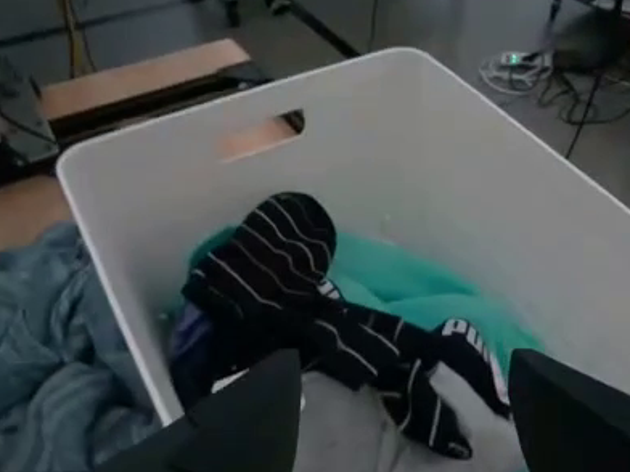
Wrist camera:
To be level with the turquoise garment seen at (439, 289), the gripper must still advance 345 mm.
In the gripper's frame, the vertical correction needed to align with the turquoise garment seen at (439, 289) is 118 mm down.
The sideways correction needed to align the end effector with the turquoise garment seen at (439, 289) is 63 mm to the right.
